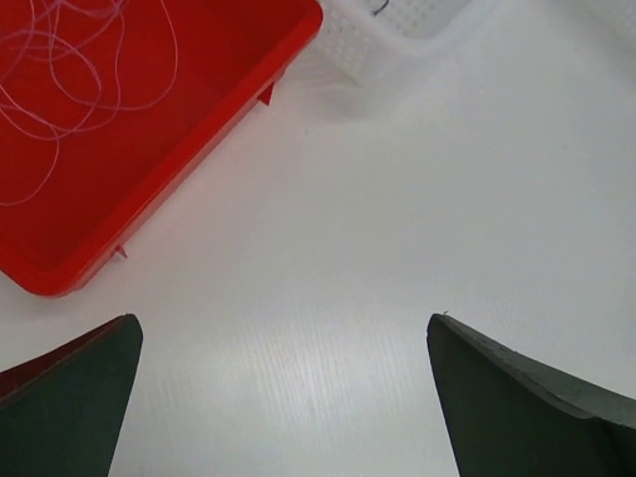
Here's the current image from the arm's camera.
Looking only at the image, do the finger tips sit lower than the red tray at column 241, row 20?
Yes.

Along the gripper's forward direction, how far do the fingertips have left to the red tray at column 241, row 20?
343 mm.

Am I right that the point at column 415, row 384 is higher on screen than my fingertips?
No.

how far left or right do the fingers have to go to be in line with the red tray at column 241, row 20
Left 22 mm.

